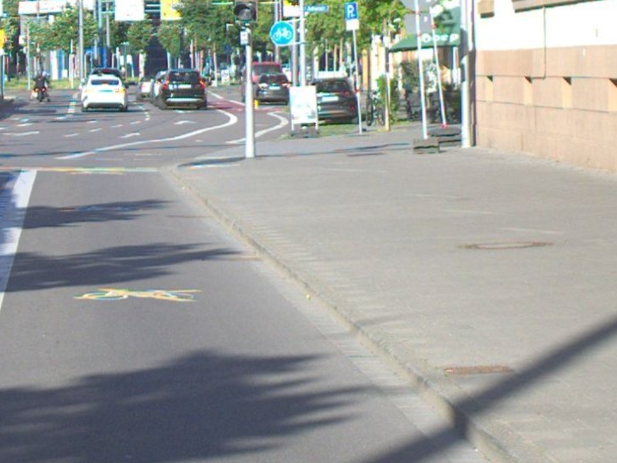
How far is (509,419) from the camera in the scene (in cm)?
1274

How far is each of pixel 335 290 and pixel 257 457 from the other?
841 centimetres

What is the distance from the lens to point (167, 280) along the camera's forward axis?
72.7 feet

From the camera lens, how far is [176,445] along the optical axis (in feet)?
40.3

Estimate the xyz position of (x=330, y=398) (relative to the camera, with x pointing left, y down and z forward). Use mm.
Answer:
(-100, 785, 14102)

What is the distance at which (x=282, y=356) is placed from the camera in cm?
1643

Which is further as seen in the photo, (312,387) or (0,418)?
(312,387)

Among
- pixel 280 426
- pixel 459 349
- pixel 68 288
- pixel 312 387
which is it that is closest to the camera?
pixel 280 426

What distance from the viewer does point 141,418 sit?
13.2m

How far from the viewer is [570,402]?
13283 mm

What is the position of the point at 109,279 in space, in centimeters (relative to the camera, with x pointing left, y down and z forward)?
(149, 36, 2210)

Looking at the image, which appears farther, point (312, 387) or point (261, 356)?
point (261, 356)

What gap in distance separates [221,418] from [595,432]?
1.88 meters

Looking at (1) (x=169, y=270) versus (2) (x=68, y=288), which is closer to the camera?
(2) (x=68, y=288)

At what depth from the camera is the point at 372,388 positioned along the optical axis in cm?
1460

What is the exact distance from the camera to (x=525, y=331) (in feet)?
54.5

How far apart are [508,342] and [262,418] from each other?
10.2 ft

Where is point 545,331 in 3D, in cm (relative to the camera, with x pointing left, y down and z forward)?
(-131, 55, 1655)

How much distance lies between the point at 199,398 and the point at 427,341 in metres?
2.62

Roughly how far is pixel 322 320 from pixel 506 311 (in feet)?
3.96

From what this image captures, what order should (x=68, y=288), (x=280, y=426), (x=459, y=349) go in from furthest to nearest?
1. (x=68, y=288)
2. (x=459, y=349)
3. (x=280, y=426)

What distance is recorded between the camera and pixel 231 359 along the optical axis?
52.1ft

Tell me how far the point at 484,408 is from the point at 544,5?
104ft
